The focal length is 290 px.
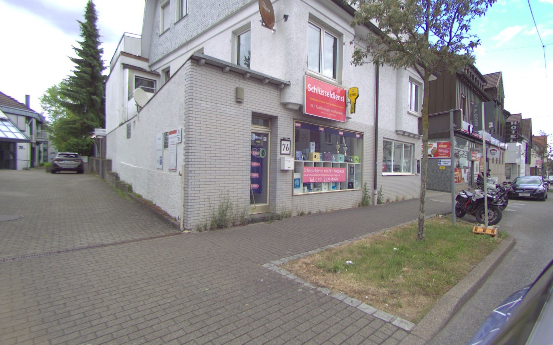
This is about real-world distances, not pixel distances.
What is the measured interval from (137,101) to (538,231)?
1196cm

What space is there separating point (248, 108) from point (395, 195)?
8.72m

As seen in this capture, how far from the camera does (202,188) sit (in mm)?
5958

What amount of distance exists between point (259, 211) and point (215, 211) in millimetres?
1588

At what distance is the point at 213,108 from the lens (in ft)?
20.0

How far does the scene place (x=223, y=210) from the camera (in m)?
6.31

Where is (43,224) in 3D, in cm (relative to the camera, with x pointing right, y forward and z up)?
(-477, 595, -112)

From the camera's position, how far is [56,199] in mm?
9077

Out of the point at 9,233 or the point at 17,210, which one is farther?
the point at 17,210

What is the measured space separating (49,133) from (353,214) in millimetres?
42379

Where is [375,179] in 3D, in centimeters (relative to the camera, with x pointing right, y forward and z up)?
(401, 1121, -39)

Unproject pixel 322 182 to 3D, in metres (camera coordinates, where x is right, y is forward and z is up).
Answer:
(1.57, 9.01, -0.40)

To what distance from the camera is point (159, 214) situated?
6.97m

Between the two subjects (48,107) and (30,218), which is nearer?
(30,218)

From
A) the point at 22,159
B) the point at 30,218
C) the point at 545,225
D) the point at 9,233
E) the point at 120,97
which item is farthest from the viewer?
the point at 22,159

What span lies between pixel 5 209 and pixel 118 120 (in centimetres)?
652

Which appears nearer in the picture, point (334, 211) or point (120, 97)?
point (334, 211)

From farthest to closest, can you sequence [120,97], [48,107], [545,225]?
[48,107] > [120,97] > [545,225]

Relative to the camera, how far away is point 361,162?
10647 millimetres

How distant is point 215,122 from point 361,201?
660 cm

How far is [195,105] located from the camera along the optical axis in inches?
229

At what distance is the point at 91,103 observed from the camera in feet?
69.4

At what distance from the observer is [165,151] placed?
7.09 meters
